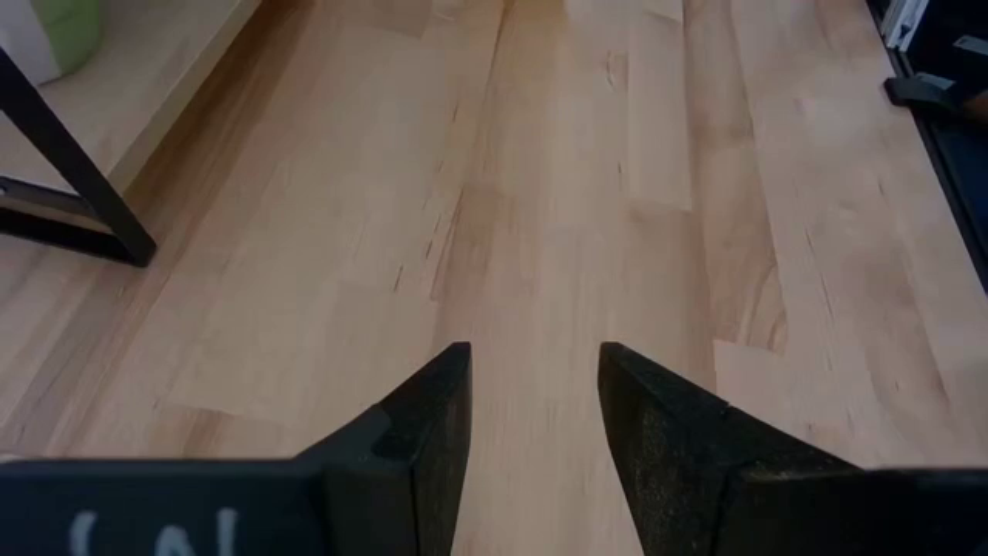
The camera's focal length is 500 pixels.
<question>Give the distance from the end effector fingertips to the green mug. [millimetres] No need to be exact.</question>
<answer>211 mm</answer>
